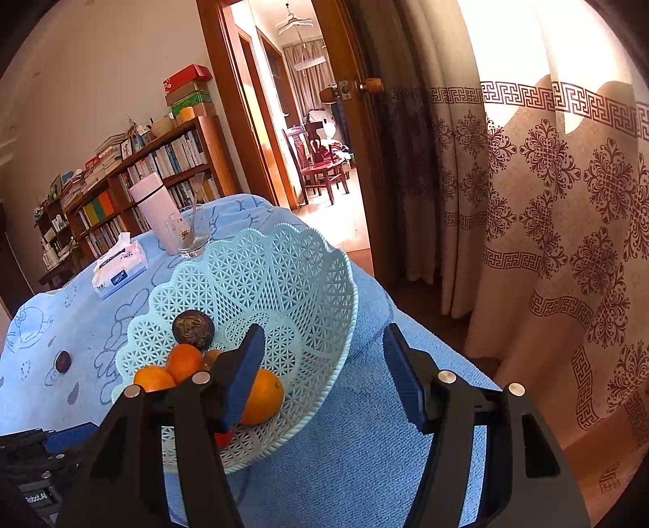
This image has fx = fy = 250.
### whether the surface at (x=459, y=141) is farther from the viewer than the surface at (x=140, y=374)
(Y/N)
Y.

### Report the depth value at the surface at (x=291, y=55). (Unit: cm) Number only.
346.3

### Need depth of the surface at (x=428, y=392) from the camera. (Unit: cm) Number only.
6.9

### Camera distance of the surface at (x=156, y=158), in cm? Number only.
112.4

### is the surface at (x=328, y=206) behind the surface at (x=322, y=342) depth-wise
(Y/N)
Y.

### What's the straight distance from the surface at (x=156, y=158) over to the surface at (x=322, y=342), in cm? Number only.
151.7

